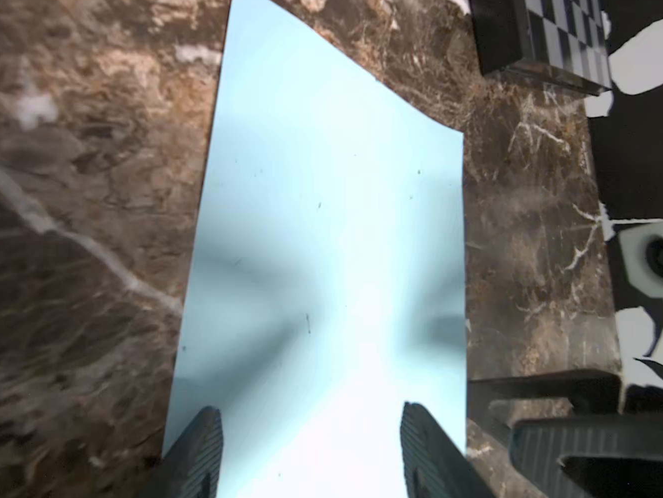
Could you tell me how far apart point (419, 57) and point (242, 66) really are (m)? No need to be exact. 0.12 meters
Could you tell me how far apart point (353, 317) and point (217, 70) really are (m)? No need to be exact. 0.10 meters
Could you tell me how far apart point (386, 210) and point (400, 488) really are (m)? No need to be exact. 0.11 meters
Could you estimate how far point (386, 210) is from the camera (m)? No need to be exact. 0.16 meters
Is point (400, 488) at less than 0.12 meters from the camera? No
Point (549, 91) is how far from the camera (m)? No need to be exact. 0.34 meters
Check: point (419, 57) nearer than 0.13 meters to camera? No
